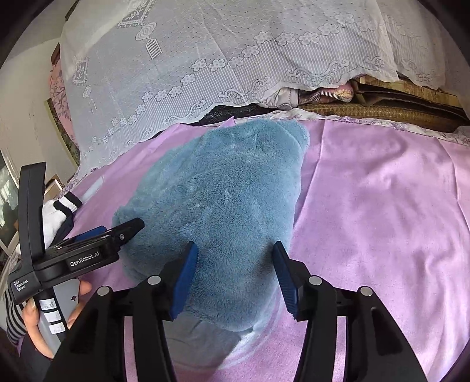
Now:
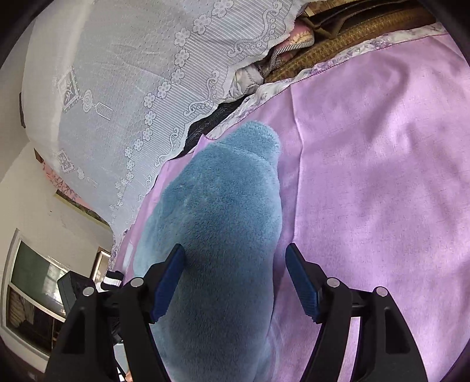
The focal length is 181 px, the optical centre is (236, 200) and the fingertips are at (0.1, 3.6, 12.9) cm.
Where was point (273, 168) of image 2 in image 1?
[302, 157]
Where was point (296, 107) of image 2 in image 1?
[325, 134]
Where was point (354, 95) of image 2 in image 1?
[366, 146]
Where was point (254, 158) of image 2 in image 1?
[295, 141]
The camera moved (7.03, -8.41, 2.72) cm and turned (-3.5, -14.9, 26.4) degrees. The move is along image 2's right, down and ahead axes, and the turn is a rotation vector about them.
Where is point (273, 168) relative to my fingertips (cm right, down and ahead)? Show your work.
In image 1: (302, 157)
Lens distortion: too large to triangulate
Estimated depth ≈ 17.0 cm
Right of the camera ≈ 3.6 cm
Down from the camera ≈ -3.1 cm
From the fingertips = (right, down, depth) - fingertips = (3.6, -3.1, 17.0) - (0.1, 3.6, 12.9) = (3.5, -6.7, 4.1) cm
Would the fingertips close on that exact spot? no
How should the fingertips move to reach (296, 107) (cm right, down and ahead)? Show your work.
In image 1: (325, 134)
Lens distortion: too large to triangulate
Estimated depth ≈ 19.9 cm
Right of the camera ≈ 7.7 cm
Down from the camera ≈ -11.8 cm
From the fingertips = (right, down, depth) - fingertips = (7.7, -11.8, 19.9) - (0.1, 3.6, 12.9) = (7.6, -15.4, 7.0) cm
Would the fingertips close on that exact spot? no
